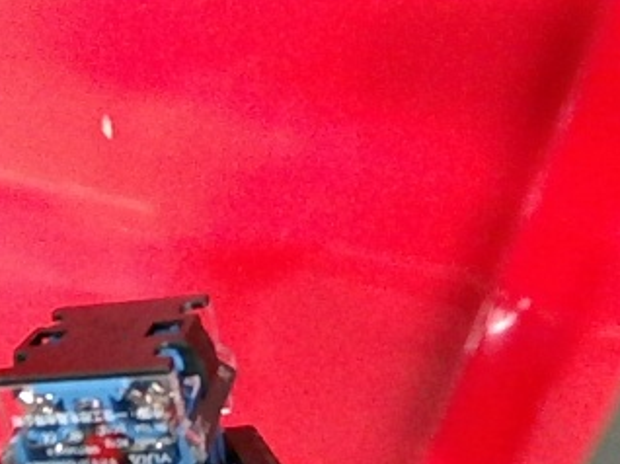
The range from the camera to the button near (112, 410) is 12.1 centimetres.
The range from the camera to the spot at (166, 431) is 12.3 centimetres.
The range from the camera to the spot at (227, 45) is 16.9 centimetres.
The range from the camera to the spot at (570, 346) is 18.1 centimetres.
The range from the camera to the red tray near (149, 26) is 16.7 centimetres.
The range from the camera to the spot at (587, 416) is 18.6 centimetres.
